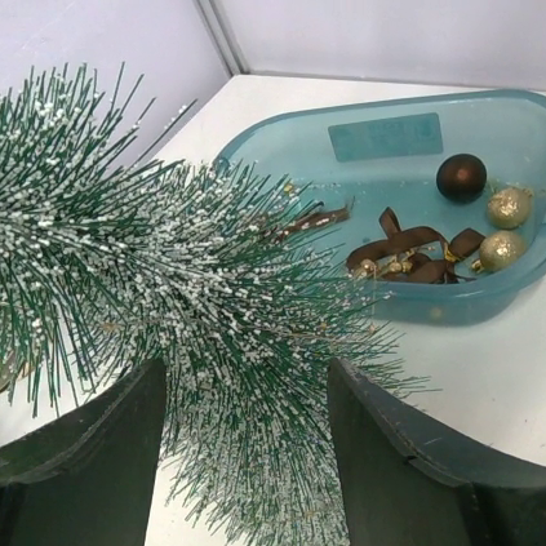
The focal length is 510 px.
Taking x to grow rightward, would the offset dx = x_centre - x_object for the translucent blue tub seen at x=376, y=155 be positive or negative?
A: positive
B: negative
B
If the camera had to face the translucent blue tub seen at x=376, y=155 squarely, which way would it rotate, right or left?
A: right
B: left
A
